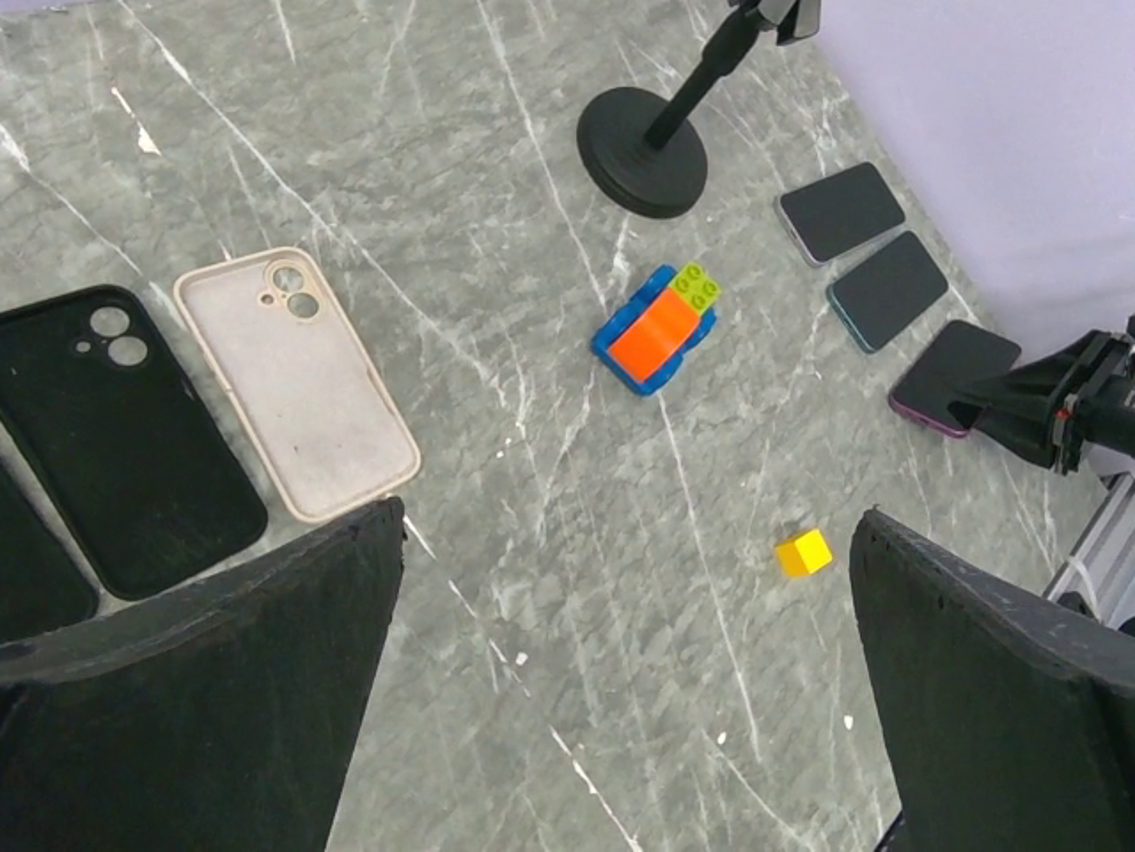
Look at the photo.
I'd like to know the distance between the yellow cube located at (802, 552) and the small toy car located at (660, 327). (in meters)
0.183
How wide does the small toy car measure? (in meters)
0.054
